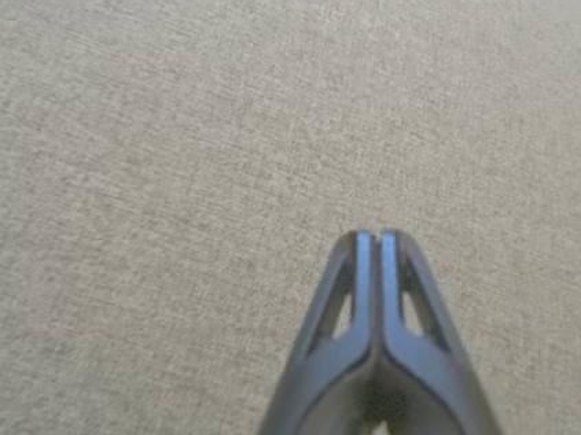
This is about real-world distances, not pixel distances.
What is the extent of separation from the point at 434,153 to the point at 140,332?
0.395 ft

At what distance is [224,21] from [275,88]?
33 mm

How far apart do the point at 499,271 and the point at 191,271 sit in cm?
9.9

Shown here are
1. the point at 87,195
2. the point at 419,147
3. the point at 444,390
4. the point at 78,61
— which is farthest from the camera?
the point at 419,147

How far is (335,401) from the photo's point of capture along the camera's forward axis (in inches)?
2.83

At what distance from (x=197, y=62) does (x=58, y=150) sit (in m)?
0.057

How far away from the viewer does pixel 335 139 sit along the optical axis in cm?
22.2

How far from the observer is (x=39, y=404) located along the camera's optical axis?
154 millimetres

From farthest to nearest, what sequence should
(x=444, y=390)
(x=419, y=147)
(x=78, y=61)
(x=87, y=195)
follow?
(x=419, y=147), (x=78, y=61), (x=87, y=195), (x=444, y=390)

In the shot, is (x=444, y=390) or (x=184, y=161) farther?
(x=184, y=161)

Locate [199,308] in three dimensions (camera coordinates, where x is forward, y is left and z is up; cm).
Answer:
(17.6, 2.3, -2.3)

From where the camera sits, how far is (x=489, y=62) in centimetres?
28.0

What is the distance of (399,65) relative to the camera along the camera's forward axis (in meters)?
0.257

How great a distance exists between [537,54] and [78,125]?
21.0 centimetres

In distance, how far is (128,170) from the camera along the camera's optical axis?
19.0cm

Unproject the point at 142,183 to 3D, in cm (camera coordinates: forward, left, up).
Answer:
(19.0, 4.0, 1.0)

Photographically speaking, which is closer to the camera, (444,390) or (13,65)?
(444,390)

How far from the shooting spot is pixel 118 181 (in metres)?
0.188

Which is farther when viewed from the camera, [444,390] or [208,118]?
[208,118]

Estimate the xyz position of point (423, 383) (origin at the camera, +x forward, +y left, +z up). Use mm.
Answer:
(74, -15, -18)

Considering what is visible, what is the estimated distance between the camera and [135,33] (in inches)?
8.66

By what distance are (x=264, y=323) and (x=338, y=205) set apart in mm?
47

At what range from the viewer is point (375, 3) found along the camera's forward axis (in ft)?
0.913
